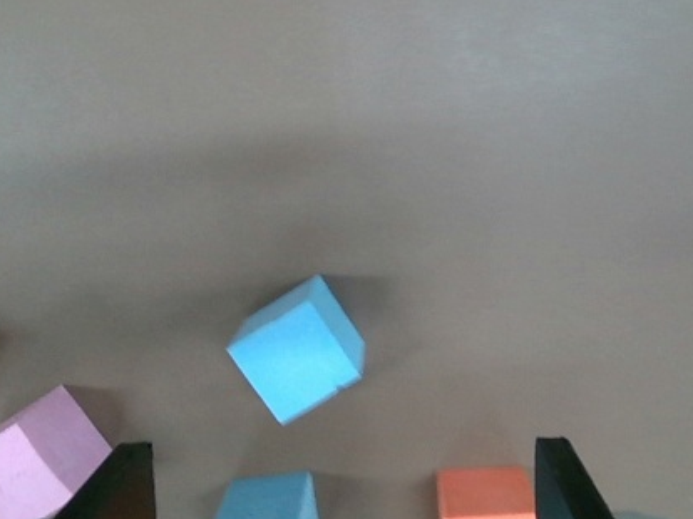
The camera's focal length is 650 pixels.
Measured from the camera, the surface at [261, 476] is 19.3 inches away.
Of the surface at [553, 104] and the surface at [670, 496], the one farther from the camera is the surface at [670, 496].
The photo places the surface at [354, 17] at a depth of 16.0 inches.
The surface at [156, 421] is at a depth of 19.2 inches.
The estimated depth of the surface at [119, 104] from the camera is 17.0 inches.
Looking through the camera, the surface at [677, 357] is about 17.6 inches away.
